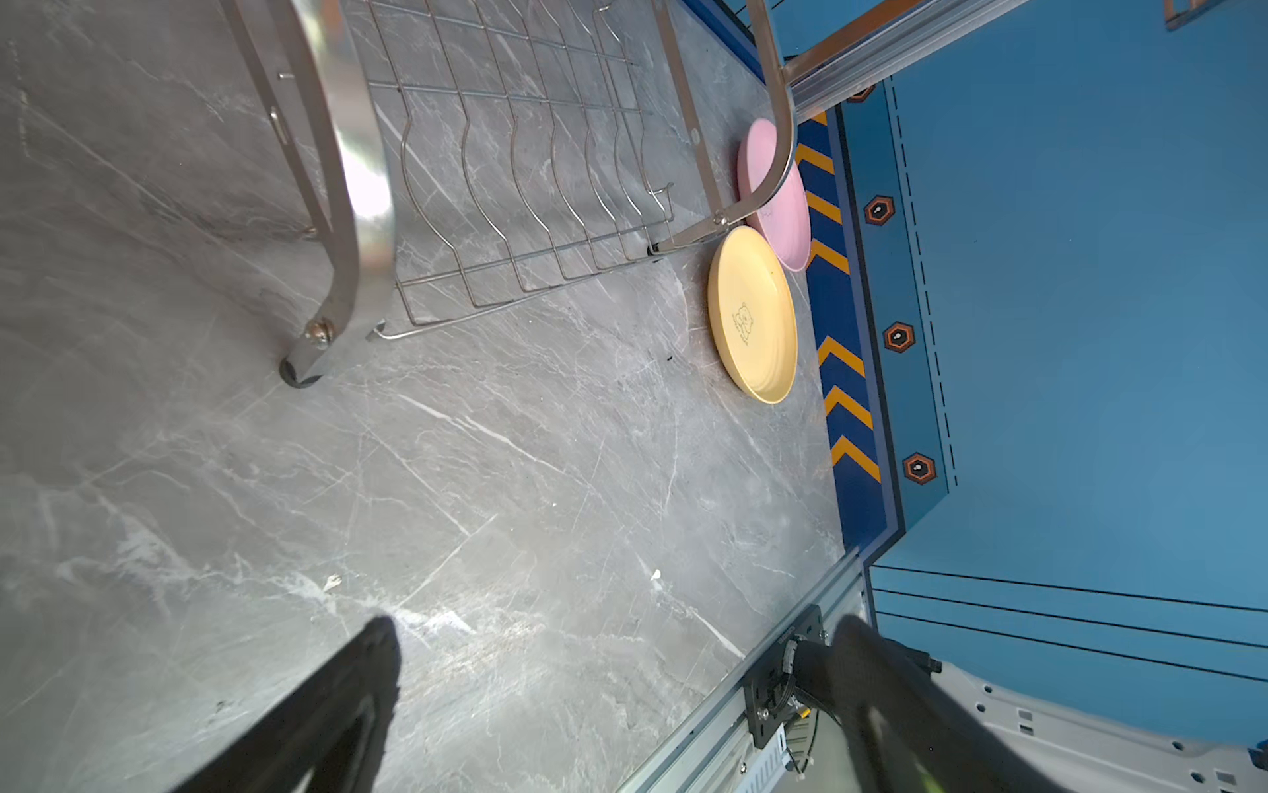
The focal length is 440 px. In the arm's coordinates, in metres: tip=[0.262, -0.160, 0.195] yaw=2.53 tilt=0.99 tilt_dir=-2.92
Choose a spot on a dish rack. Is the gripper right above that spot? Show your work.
Dish rack: at (357, 205)
Where the gripper would land: (344, 559)
Offset right in the picture ~ -0.046 m, after correcting for the viewing angle (in raw pixels, the point is right of the landing spot)
Offset up in the picture ~ 0.094 m
Picture right, in the arm's axes = (cos(yaw), sin(yaw)) = (cos(2.53), sin(2.53)) = (-0.819, 0.574)
Picture up, in the arm's axes = (-sin(yaw), cos(yaw)) = (-0.574, -0.819)
Move = offset right * picture right + offset up * picture up = -0.046 * (-0.819, 0.574) + 0.094 * (-0.574, -0.819) = (-0.016, -0.103) m
New position = tip + move = (0.262, -0.160) + (-0.016, -0.103) = (0.246, -0.263) m
Distance to move = sqrt((-0.016)**2 + (-0.103)**2) = 0.104 m
Lined up (within 0.02 m)? 0.104 >= 0.02, so no
